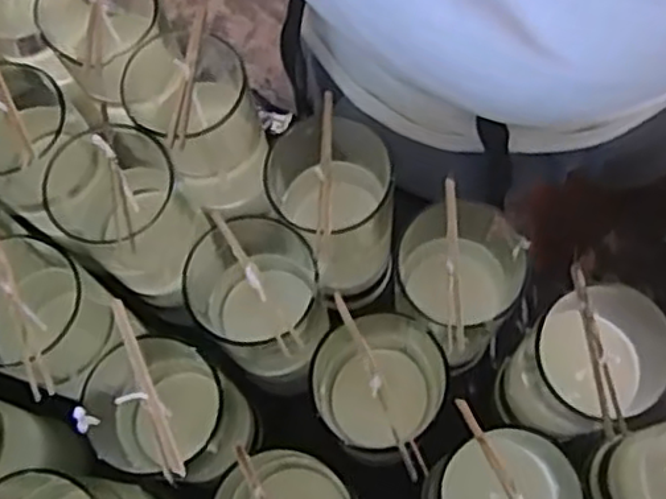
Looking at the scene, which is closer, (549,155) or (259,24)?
(549,155)

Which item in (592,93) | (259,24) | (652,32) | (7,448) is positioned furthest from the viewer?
(259,24)

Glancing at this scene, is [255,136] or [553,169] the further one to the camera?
[553,169]

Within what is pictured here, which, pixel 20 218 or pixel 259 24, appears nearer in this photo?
pixel 20 218

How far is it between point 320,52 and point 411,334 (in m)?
0.22

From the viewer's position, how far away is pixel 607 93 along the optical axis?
0.38 metres

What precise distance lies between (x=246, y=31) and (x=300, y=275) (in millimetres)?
1195

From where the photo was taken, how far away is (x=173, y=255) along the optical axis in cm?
51.3

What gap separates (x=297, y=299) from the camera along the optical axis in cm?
49.9

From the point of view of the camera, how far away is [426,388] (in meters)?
0.47

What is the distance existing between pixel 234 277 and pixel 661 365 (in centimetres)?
25.2

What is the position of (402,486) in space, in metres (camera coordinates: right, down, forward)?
(0.047, 0.161, 0.538)

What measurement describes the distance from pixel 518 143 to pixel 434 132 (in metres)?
0.06

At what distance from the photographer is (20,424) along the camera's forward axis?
1.601ft

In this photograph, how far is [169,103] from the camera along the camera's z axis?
1.669 feet

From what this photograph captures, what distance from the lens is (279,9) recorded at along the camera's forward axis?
62.84 inches

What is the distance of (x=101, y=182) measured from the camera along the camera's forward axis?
0.51 meters

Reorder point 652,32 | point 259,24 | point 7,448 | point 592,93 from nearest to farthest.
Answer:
point 652,32 < point 592,93 < point 7,448 < point 259,24

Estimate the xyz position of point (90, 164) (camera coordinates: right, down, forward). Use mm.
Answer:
(-151, -53, 507)

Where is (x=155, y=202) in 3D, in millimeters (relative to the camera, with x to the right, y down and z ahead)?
(-112, -30, 511)

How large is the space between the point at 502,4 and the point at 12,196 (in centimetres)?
33.7

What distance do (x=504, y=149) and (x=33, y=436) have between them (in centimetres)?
35.7

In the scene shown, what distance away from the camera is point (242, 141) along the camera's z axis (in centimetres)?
50.7
